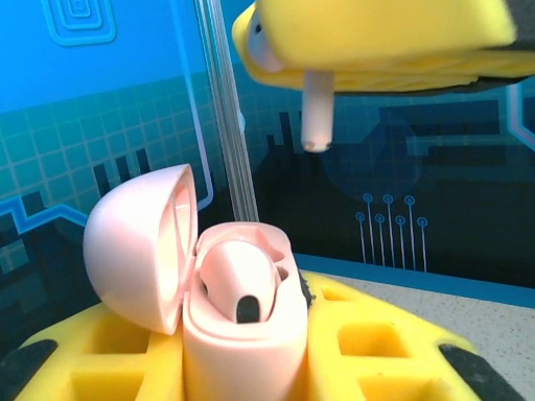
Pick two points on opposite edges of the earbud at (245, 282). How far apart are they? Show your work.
Physical size ≈ 1.4 cm
Endpoints: (199, 269), (274, 291)
Size in the image = √((274 − 199)² + (291 − 269)²) = 78 px
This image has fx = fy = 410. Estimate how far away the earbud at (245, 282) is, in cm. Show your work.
Depth = focal length × physical size / size in the image = 410 × 1.4 / 78 = 7.4 cm
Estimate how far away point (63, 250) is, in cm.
57.5
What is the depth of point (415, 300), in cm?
63.9
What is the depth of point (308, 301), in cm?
7.5
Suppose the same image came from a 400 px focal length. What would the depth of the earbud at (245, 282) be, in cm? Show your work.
Depth = focal length × physical size / size in the image = 400 × 1.4 / 78 = 7.2 cm
